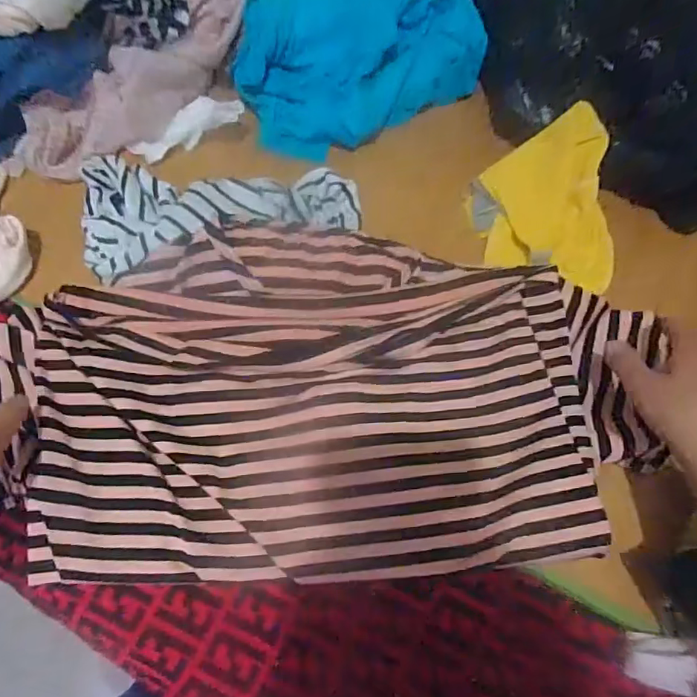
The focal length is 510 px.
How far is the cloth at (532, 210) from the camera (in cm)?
50.0
